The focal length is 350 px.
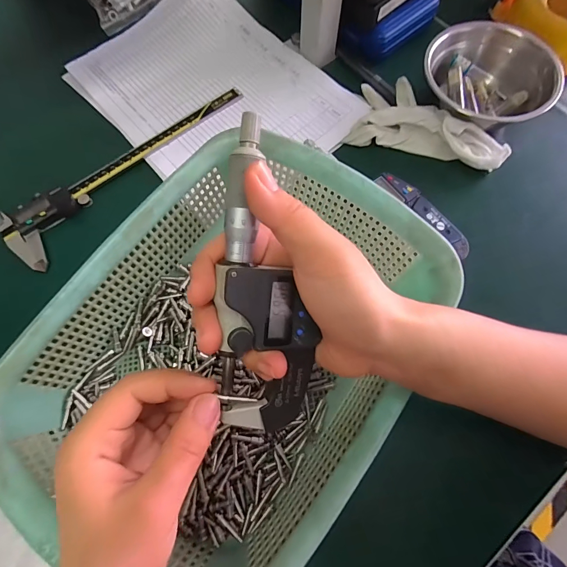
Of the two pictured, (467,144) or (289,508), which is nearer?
(289,508)

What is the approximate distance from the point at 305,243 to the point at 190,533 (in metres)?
0.226

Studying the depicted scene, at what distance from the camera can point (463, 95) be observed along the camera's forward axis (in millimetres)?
353

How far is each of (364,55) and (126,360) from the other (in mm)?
414

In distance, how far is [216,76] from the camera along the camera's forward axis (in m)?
0.400

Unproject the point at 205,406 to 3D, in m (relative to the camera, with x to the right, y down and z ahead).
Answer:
(-0.039, 0.062, 0.174)

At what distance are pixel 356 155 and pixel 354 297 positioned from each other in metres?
0.265

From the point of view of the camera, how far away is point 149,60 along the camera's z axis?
408mm

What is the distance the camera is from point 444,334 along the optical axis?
17.5cm

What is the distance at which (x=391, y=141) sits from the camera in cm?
36.3

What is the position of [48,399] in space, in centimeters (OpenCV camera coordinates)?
(-17.3, 8.6, 25.6)

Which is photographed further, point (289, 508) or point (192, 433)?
point (289, 508)

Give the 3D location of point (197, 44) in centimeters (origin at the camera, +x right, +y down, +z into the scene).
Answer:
(-10.2, -28.3, 41.1)

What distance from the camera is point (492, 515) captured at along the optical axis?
0.928ft

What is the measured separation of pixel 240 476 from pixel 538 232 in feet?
1.184

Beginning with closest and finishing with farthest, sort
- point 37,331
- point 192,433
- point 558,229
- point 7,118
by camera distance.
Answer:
point 192,433 < point 37,331 < point 558,229 < point 7,118

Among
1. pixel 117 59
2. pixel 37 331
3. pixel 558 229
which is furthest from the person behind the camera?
pixel 117 59

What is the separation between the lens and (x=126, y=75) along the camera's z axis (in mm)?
402

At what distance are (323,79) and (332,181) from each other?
19.4 centimetres

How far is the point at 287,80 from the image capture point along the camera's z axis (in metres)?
0.394

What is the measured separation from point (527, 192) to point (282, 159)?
0.263 m

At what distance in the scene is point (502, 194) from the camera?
36.3 centimetres

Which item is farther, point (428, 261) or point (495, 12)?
point (495, 12)
